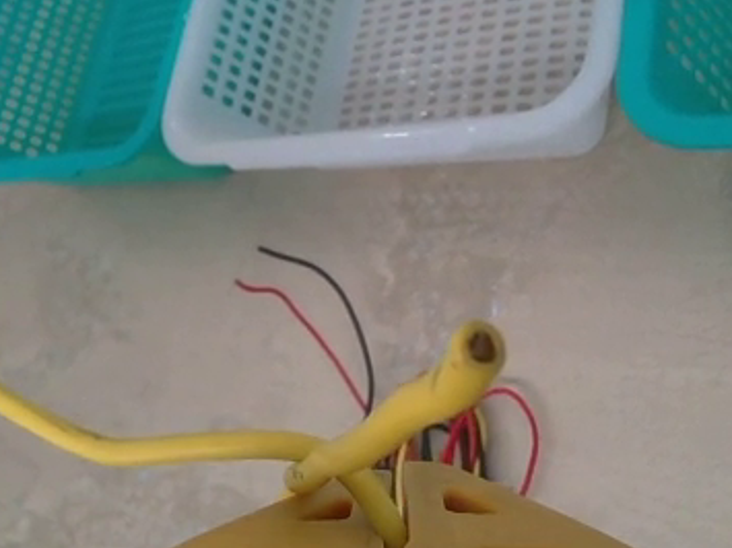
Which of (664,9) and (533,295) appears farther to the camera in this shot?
(533,295)

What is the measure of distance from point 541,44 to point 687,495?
0.839 feet

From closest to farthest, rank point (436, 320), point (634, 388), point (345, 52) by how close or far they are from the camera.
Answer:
point (634, 388) → point (436, 320) → point (345, 52)

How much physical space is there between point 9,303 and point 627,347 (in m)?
0.51

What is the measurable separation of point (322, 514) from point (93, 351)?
0.56 meters

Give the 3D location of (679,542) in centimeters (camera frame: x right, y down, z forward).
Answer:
(13.7, 11.7, 35.6)

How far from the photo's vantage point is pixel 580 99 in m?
0.33

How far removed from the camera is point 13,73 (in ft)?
2.17

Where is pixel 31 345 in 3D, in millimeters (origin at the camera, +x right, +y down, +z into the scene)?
(-259, 54, 646)

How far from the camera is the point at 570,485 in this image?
389mm

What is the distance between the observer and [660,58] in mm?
319

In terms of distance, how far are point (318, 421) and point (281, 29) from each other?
0.812 ft

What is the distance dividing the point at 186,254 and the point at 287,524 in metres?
0.52

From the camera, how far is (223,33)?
19.39 inches

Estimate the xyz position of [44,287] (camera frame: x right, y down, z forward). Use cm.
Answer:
(-25.7, 1.0, 66.1)

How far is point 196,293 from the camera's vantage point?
564mm

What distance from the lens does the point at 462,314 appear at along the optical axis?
44.6 cm

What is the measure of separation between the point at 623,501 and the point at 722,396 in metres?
0.07

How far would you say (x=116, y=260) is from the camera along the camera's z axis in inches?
24.47

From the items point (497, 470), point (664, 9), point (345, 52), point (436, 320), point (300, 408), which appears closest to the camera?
point (664, 9)

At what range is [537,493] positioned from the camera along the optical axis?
1.301 ft

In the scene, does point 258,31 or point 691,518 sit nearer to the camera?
point 691,518
